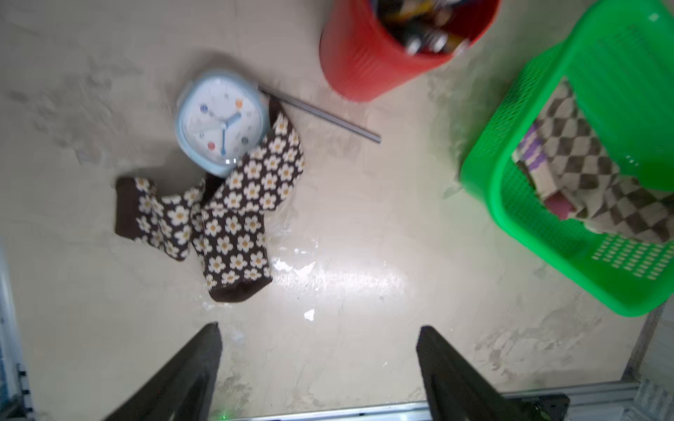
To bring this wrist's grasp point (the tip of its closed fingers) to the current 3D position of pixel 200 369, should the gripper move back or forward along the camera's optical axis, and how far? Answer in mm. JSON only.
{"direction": "back", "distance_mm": 19}

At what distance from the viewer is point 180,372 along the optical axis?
6.8cm

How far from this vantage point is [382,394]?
1.369ft

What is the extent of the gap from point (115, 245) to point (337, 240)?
28.7 centimetres

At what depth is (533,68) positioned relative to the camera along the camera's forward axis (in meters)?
0.303

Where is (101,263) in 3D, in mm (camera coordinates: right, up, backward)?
(-287, -70, -300)

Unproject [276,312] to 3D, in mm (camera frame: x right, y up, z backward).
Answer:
(-75, -149, -352)

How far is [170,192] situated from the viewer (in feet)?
0.970

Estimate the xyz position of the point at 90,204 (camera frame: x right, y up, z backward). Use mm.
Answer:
(-286, 1, -284)

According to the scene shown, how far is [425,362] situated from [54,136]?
1.337 ft

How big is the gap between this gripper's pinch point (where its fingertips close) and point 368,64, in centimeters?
18.7

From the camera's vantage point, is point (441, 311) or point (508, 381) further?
point (508, 381)

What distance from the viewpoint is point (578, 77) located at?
330 mm

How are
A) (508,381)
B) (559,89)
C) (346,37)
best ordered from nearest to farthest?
(346,37) → (559,89) → (508,381)

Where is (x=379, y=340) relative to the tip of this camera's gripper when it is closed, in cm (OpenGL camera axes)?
(8.7, -16.2, -29.7)

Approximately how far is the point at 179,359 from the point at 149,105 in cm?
30.0

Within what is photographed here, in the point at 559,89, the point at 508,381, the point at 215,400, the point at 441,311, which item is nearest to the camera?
the point at 215,400

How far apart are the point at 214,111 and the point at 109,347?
33.8 cm

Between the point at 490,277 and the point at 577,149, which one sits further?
the point at 490,277

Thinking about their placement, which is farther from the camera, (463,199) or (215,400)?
(463,199)

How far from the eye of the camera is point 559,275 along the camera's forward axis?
0.429m

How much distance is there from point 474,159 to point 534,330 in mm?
366

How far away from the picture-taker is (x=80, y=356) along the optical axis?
1.050 ft

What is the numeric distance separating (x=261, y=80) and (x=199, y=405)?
0.965 ft

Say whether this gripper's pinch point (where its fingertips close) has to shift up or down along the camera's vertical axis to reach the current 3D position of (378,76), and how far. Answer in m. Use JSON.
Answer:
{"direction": "up", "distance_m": 0.155}

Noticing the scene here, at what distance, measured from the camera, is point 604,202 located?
1.103 ft

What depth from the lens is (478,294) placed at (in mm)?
407
